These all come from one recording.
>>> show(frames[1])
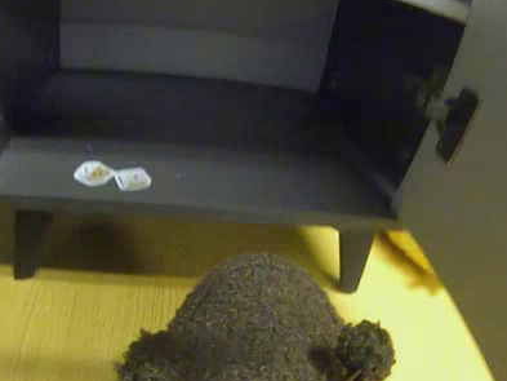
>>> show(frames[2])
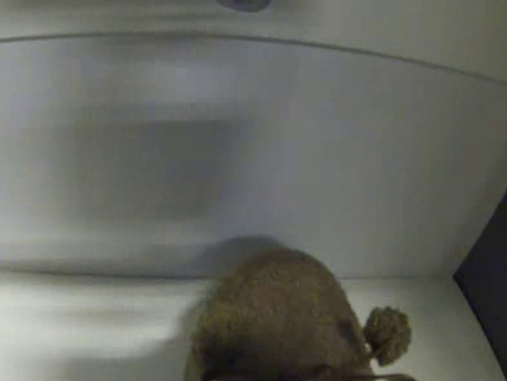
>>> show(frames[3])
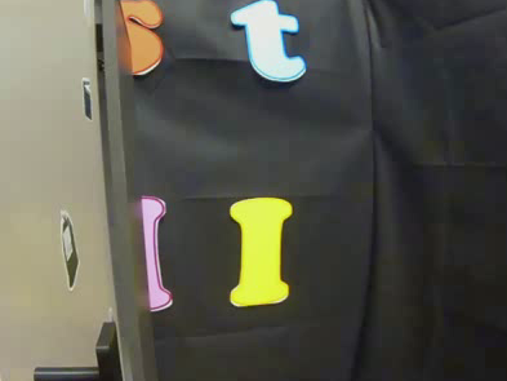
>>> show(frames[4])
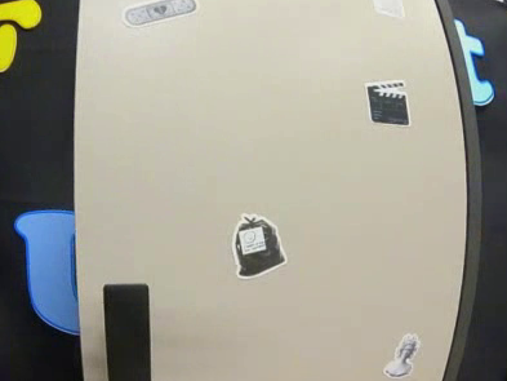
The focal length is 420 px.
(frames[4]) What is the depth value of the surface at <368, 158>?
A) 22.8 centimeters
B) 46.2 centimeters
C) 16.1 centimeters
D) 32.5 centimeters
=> D) 32.5 centimeters
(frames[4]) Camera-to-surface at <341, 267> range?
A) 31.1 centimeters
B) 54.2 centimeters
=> A) 31.1 centimeters
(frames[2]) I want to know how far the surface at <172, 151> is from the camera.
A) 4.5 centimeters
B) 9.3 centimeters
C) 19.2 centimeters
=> C) 19.2 centimeters
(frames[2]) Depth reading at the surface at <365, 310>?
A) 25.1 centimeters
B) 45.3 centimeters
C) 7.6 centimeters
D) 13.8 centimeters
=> A) 25.1 centimeters
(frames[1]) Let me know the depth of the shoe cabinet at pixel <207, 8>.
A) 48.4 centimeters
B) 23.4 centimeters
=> A) 48.4 centimeters
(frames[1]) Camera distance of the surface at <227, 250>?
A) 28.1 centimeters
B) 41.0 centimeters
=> B) 41.0 centimeters
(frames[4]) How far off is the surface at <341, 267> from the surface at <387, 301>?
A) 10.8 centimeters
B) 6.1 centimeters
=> B) 6.1 centimeters
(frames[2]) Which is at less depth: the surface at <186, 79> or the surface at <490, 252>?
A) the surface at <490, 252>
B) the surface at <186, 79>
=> B) the surface at <186, 79>
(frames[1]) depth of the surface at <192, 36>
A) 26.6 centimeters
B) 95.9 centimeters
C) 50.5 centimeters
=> C) 50.5 centimeters
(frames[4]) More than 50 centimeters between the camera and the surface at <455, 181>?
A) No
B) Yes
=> A) No
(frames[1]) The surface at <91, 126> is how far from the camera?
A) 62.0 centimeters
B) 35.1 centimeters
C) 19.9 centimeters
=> B) 35.1 centimeters
